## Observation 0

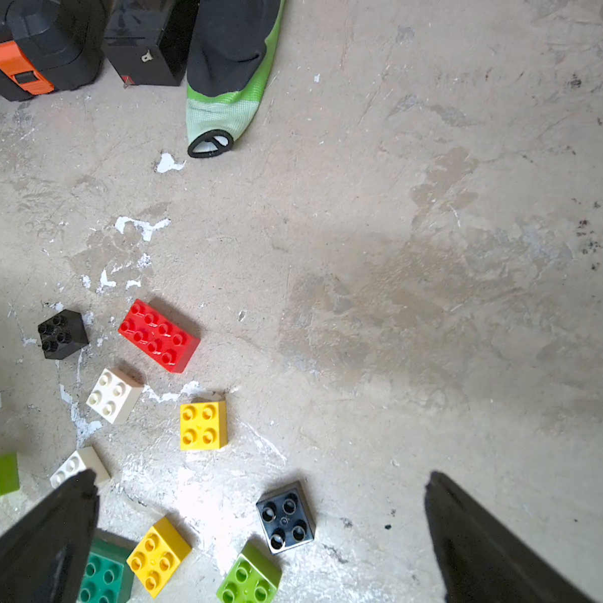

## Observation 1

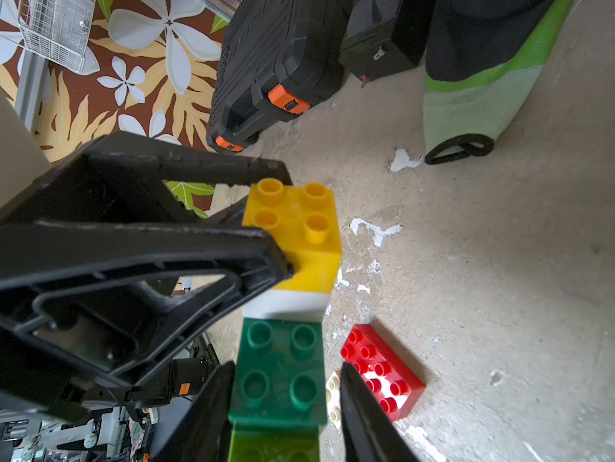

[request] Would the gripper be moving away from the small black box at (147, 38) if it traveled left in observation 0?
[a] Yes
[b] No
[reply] [b] No
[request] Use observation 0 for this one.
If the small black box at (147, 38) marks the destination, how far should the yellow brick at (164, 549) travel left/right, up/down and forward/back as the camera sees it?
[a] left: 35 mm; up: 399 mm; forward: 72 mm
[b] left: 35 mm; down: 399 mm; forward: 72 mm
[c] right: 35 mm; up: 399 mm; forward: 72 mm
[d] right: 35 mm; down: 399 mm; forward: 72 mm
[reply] [a] left: 35 mm; up: 399 mm; forward: 72 mm
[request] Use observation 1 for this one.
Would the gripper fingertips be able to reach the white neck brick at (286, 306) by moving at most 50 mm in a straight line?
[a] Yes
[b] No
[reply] [a] Yes
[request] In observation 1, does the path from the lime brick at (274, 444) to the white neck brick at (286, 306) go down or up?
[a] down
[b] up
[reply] [b] up
